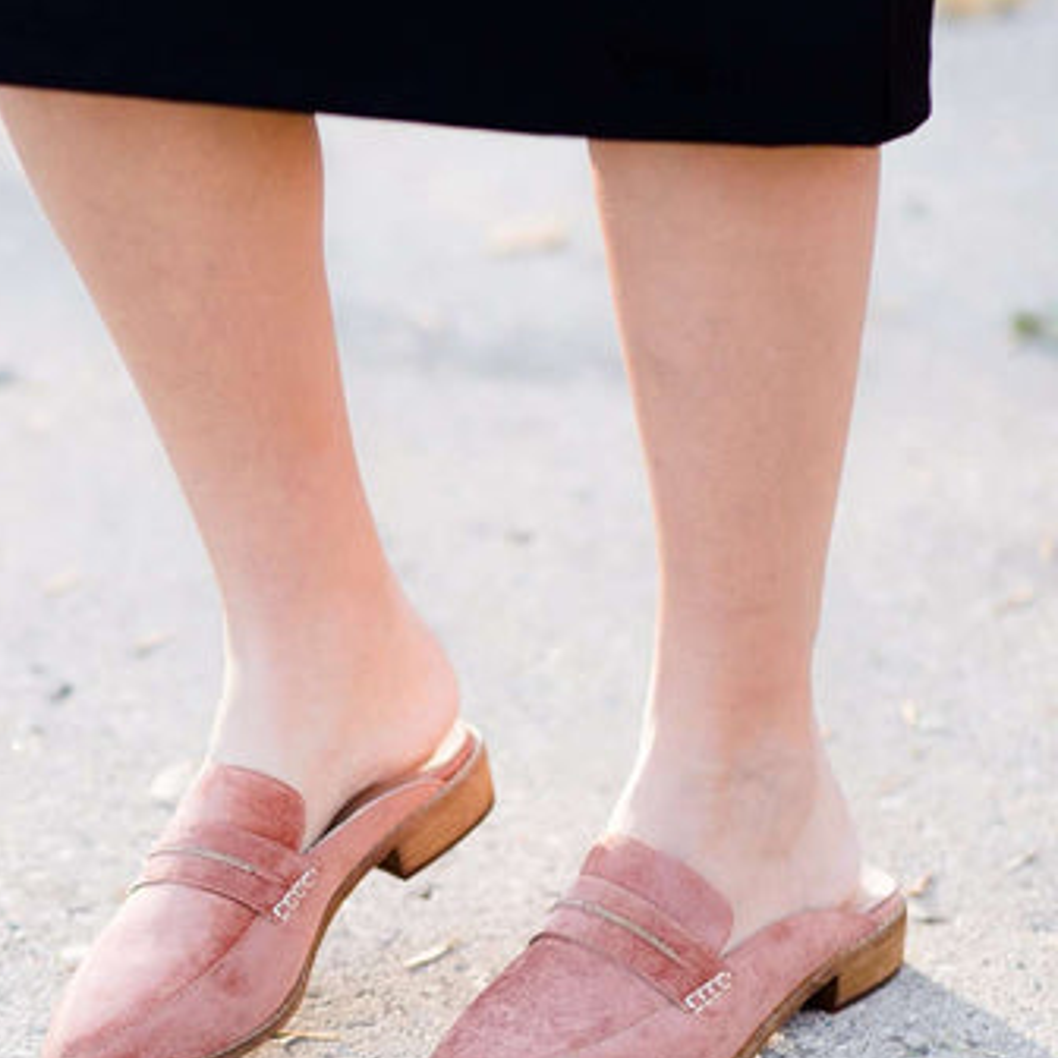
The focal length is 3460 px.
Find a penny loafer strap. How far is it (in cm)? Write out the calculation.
Pixel: (640, 939)
Edge pixels: (565, 895), (722, 990)
Size in pixels = √((722 − 565)² + (990 − 895)²) = 184 px
Real size ≈ 7.9 cm
Distance from the camera = focal length × real size ÷ size in pixels = 3460 × 7.9 ÷ 184 = 148.6 cm
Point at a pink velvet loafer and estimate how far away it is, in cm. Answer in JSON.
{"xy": [637, 999], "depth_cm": 146.8}
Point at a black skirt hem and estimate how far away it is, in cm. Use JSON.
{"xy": [388, 99], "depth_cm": 136.9}
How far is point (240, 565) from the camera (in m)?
1.528
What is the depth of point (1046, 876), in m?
1.673
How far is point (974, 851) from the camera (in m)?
1.701
